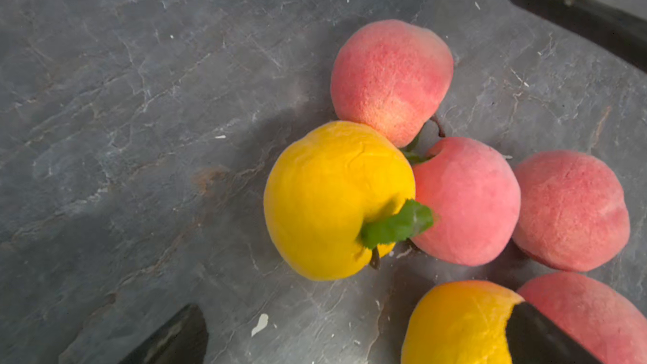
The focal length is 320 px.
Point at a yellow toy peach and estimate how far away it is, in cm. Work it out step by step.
Position in the image: (340, 200)
Endpoints: (272, 242), (405, 157)
Size in the image = √((405 - 272)² + (242 - 157)²) = 158 px
True size ≈ 7.5 cm
Depth = focal length × true size / size in the image = 320 × 7.5 / 158 = 15.2 cm
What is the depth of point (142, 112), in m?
0.190
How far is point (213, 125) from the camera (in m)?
0.202
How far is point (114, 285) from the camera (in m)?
0.161
